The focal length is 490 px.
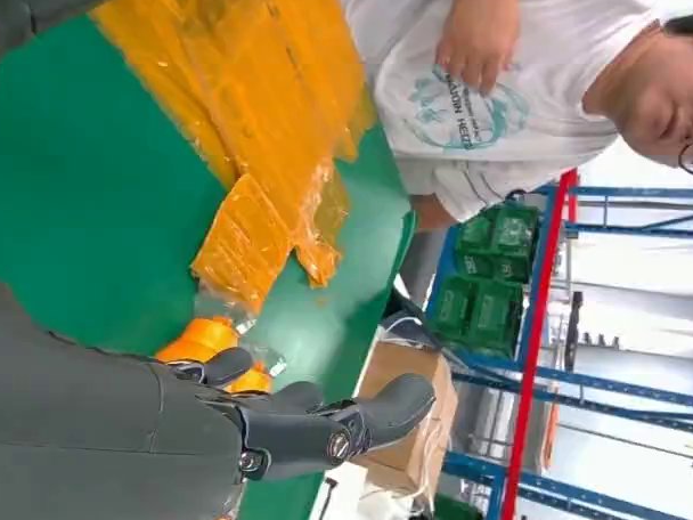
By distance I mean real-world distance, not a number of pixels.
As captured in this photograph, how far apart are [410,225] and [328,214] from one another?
34.1cm

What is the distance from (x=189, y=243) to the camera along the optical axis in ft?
1.51

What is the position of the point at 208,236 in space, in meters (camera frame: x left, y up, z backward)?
(0.135, 0.023, -0.473)

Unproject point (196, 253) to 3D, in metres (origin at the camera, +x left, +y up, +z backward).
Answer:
(0.146, 0.006, -0.471)

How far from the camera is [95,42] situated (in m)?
0.35

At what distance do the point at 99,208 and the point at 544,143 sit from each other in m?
0.67

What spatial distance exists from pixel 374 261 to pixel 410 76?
0.989 feet

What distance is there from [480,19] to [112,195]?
0.51 meters

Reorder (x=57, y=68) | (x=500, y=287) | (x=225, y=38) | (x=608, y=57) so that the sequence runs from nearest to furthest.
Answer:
(x=57, y=68)
(x=225, y=38)
(x=608, y=57)
(x=500, y=287)

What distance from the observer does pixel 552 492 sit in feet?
7.12

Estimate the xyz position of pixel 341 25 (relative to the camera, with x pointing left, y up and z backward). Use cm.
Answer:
(0.8, 32.0, -67.7)

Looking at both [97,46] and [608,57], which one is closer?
[97,46]

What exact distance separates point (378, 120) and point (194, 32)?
1.410ft

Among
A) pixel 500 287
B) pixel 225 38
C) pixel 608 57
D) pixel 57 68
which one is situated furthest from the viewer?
pixel 500 287

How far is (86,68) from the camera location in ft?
1.15

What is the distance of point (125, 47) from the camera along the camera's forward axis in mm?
379

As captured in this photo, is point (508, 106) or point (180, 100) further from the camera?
point (508, 106)

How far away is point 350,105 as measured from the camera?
0.72m

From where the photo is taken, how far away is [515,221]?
9.389ft

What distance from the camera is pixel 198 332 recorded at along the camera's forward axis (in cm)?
43.3

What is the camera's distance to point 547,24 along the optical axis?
0.68 m

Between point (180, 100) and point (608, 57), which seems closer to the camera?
point (180, 100)

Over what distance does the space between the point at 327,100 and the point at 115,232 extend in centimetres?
37.1
